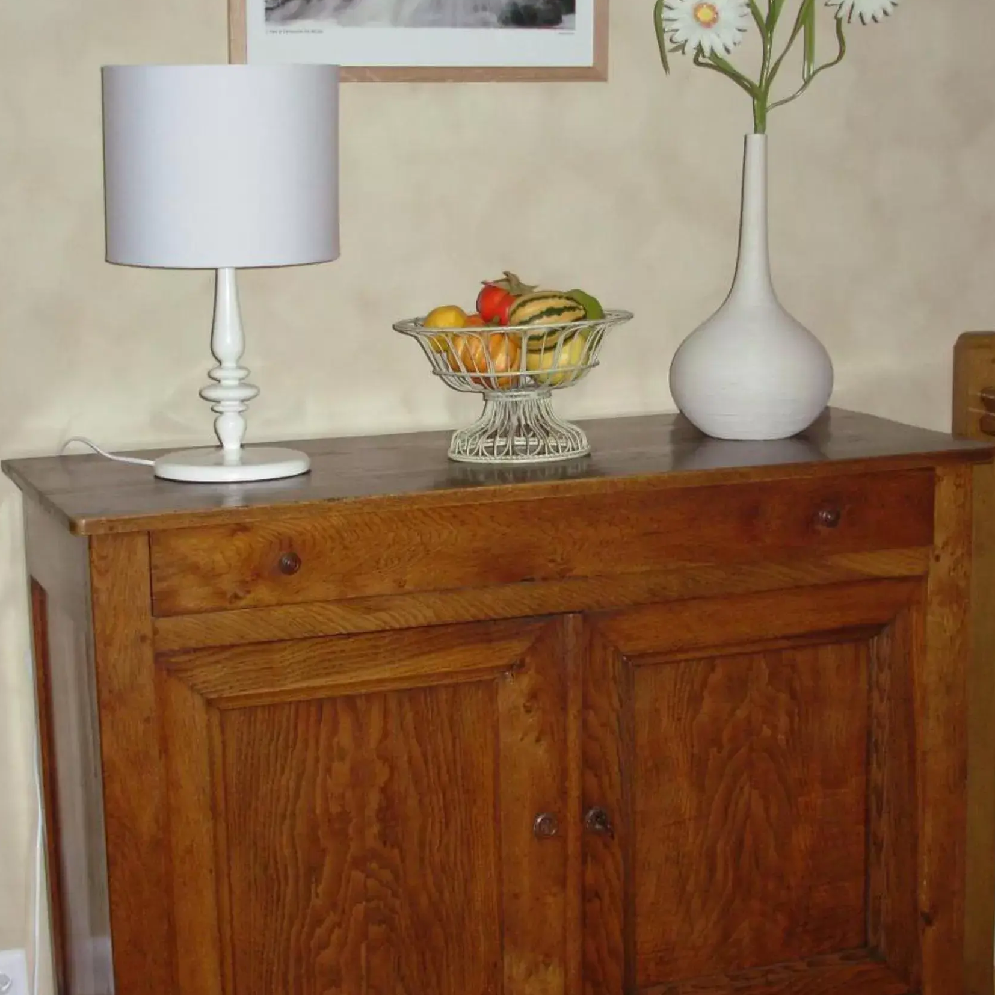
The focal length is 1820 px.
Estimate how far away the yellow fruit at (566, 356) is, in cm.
231.8
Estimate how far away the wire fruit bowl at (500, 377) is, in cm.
230.9
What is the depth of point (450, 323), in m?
2.29
